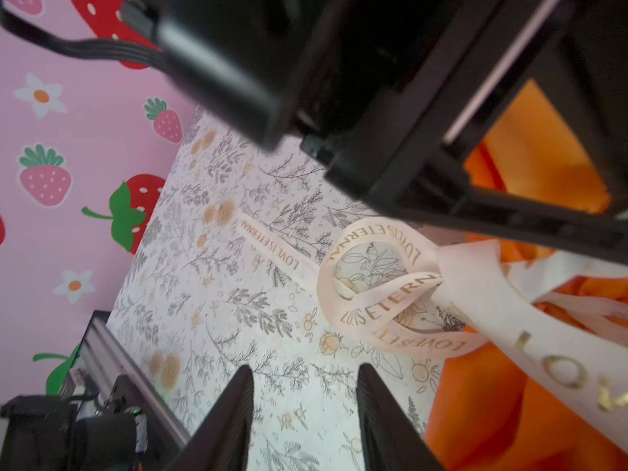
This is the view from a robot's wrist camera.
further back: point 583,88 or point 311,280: Point 311,280.
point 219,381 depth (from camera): 28.0 centimetres.
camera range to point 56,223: 46.0 centimetres.
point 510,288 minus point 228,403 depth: 2.0 centimetres.
